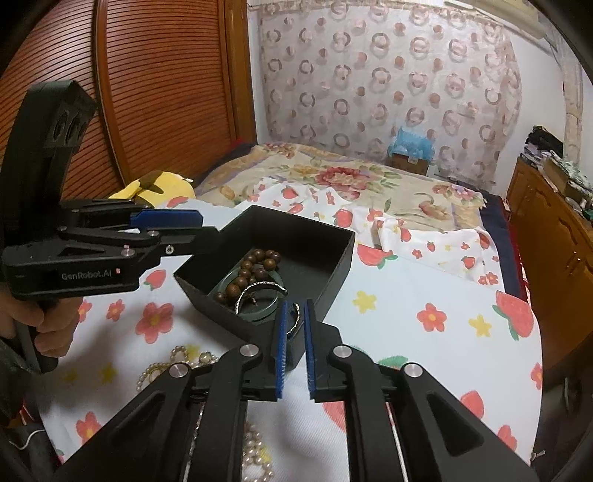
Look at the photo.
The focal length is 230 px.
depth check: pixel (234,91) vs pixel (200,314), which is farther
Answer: pixel (234,91)
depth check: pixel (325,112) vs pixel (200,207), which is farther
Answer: pixel (325,112)
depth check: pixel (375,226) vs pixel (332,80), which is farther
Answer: pixel (332,80)
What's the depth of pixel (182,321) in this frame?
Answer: roughly 0.215 m
